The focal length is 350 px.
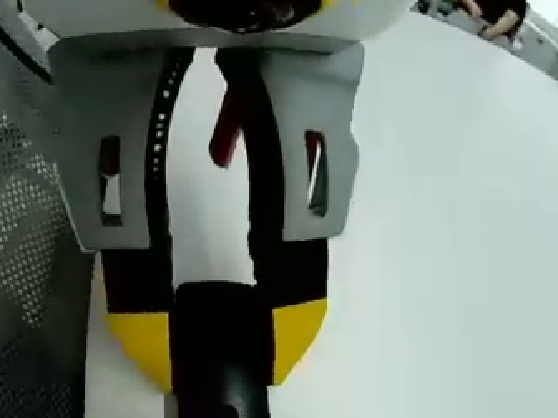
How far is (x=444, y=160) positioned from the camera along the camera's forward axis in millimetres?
287

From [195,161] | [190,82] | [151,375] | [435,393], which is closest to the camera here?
[151,375]

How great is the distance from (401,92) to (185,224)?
28.1 cm

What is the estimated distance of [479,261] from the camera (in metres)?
0.223

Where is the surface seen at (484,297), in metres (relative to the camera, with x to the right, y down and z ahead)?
(0.142, 0.054, 0.204)

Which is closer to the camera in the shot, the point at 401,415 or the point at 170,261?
the point at 170,261

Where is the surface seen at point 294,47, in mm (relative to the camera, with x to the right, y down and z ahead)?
(6, -45, 91)

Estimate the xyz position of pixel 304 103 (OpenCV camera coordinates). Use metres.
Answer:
(0.008, -0.032, 0.102)

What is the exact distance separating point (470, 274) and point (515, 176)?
6.83 inches

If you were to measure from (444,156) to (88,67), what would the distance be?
289 millimetres

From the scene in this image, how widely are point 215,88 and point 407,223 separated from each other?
7.29 inches

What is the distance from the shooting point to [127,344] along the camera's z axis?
11.9 centimetres

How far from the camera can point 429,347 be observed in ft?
0.570

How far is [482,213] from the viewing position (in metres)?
0.256

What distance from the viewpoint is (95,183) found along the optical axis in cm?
9.6

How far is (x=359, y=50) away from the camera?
0.098 meters

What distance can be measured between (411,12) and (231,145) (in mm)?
710

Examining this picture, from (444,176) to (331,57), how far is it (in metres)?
0.213

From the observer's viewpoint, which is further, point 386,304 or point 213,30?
point 386,304

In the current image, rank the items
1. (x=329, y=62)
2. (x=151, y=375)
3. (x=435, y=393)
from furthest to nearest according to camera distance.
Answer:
(x=435, y=393) → (x=151, y=375) → (x=329, y=62)

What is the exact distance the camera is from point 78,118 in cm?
8.7

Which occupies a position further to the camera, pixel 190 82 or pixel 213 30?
pixel 190 82

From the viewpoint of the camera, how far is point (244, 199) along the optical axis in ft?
0.690
